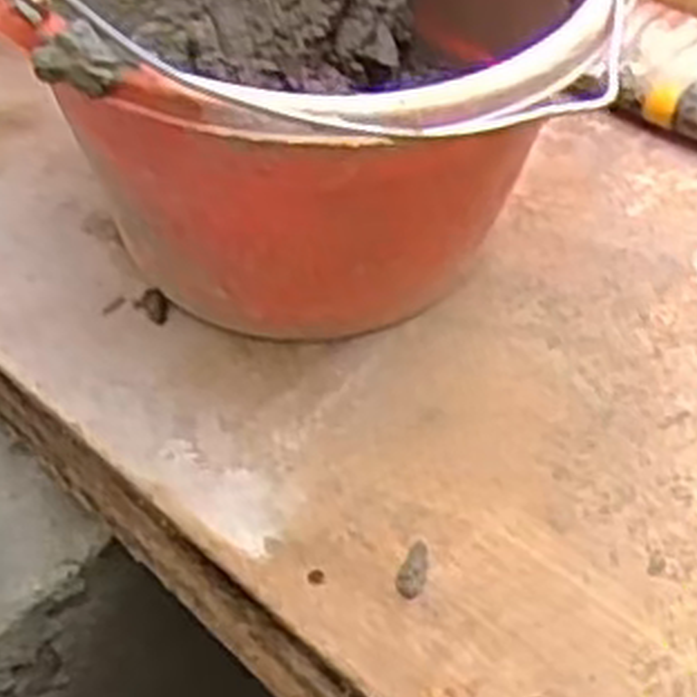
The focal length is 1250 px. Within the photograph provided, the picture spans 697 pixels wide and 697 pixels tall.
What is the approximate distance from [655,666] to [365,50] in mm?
298

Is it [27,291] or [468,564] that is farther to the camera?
[27,291]

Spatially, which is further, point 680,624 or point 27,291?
point 27,291

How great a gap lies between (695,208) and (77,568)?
310mm

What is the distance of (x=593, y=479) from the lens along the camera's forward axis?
458 mm

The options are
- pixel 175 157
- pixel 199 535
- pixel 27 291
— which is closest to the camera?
pixel 175 157

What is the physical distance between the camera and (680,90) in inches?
22.47

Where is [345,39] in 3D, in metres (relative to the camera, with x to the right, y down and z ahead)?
(-0.002, -0.140, 0.562)

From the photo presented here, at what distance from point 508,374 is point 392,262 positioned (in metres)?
0.07

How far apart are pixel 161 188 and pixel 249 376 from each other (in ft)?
0.30

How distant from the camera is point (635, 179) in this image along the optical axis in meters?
0.56

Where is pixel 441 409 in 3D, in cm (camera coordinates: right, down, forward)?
(3.6, 2.3, 48.4)

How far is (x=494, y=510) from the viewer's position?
45.3 cm

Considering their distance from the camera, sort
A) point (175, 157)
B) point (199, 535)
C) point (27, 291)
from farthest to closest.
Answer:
point (27, 291), point (199, 535), point (175, 157)

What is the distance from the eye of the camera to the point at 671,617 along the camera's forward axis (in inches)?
16.64

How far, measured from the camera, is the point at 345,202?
413mm

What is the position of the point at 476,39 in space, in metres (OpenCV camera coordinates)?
(0.058, -0.140, 0.557)

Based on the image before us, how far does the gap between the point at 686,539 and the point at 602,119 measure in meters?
0.22

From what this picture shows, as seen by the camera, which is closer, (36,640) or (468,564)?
(468,564)

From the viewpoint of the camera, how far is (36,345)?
1.689ft

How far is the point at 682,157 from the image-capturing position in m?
0.56

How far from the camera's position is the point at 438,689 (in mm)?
414

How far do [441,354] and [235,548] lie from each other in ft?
0.37
